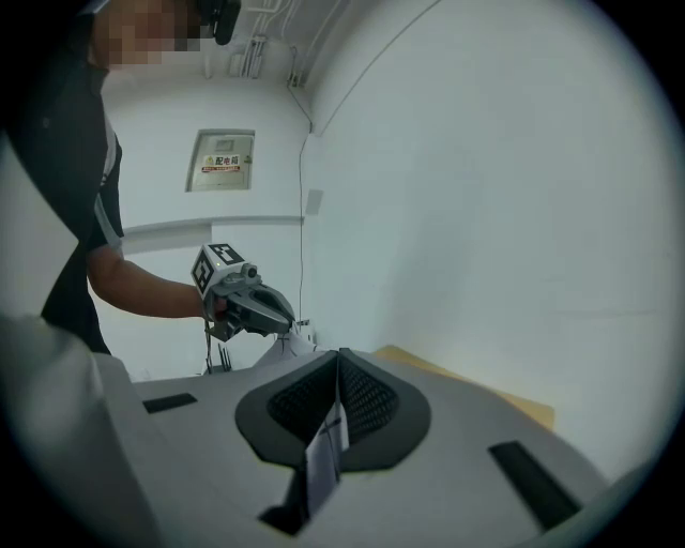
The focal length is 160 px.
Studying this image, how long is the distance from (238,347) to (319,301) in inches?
26.70

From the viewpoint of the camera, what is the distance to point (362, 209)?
2.203 ft

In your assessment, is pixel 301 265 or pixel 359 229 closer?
pixel 359 229

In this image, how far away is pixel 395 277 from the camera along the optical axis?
0.558m

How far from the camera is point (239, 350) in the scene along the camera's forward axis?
95.9 centimetres

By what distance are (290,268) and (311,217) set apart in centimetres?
37.7

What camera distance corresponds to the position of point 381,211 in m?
0.583

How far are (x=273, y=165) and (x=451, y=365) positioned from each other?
1.364 metres

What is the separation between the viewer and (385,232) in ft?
1.895

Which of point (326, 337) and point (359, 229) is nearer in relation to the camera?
point (359, 229)

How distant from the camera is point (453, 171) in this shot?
345mm

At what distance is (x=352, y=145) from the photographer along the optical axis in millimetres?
660

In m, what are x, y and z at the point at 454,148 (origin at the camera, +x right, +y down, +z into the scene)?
(0.299, -0.339, 0.324)

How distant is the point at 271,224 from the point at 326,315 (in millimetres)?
697

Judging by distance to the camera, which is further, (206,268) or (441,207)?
(441,207)

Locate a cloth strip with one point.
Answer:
[323,454]

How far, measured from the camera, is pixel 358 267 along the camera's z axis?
2.390 feet

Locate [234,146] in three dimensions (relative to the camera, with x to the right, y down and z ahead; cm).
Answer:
(-73.7, -85.1, 79.4)
